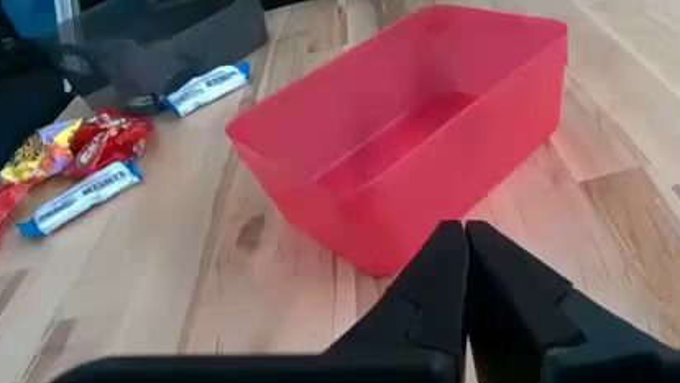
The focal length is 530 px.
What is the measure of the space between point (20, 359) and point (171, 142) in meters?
0.206

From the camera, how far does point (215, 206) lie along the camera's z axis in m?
0.380

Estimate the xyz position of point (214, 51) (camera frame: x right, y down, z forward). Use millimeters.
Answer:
(-126, -143, 556)

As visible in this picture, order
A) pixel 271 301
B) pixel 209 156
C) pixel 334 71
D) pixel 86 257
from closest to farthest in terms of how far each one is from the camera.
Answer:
pixel 271 301, pixel 334 71, pixel 86 257, pixel 209 156

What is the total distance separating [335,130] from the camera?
36.5cm

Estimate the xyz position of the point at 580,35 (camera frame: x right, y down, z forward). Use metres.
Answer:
(0.204, -0.132, 0.418)

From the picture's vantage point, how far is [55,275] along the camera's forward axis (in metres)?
0.374

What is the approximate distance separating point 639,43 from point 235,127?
1.014 feet

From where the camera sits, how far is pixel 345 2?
644 mm

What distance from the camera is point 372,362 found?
36mm

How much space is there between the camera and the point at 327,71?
34.7 centimetres

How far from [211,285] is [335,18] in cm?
38.7

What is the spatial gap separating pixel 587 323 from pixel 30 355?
0.333m

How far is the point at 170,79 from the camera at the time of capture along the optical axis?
1.726 ft

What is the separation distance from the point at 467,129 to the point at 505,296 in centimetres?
20.1

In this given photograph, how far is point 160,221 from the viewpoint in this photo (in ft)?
1.269

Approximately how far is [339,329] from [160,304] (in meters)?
0.114

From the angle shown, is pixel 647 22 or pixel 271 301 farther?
pixel 647 22

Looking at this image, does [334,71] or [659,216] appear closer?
[659,216]

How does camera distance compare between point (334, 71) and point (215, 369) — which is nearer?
point (215, 369)

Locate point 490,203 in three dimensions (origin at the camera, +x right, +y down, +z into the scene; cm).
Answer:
(8.7, 0.7, 29.8)

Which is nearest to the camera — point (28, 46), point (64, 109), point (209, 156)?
point (209, 156)

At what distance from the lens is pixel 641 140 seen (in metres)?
0.298
